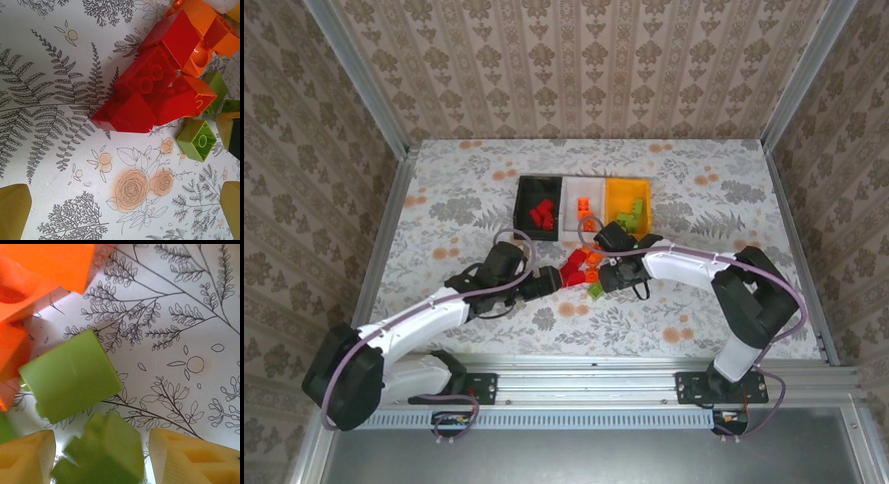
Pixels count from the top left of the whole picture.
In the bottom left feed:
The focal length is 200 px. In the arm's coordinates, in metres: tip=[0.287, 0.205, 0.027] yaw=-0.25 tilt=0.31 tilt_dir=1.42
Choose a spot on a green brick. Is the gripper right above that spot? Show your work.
Green brick: at (101, 461)
Going straight down, the gripper lands at: (102, 438)
Error right in the picture ≈ 0.000 m
Error up in the picture ≈ -0.001 m
Picture right, in the arm's axes = (cos(yaw), sin(yaw)) = (cos(-0.25), sin(-0.25)) = (0.969, -0.247)
Picture up, in the arm's axes = (-sin(yaw), cos(yaw)) = (0.247, 0.969)
Move = error right × picture right + error up × picture up = 0.000 × (0.969, -0.247) + (-0.001) × (0.247, 0.969) = (0.000, -0.001) m
Goal = tip + move = (0.287, 0.205) + (0.000, -0.001) = (0.287, 0.204) m
Distance to move = √(0.000² + (-0.001)²) = 0.001 m
Lined up (within 0.02 m)? 0.001 < 0.02, so yes
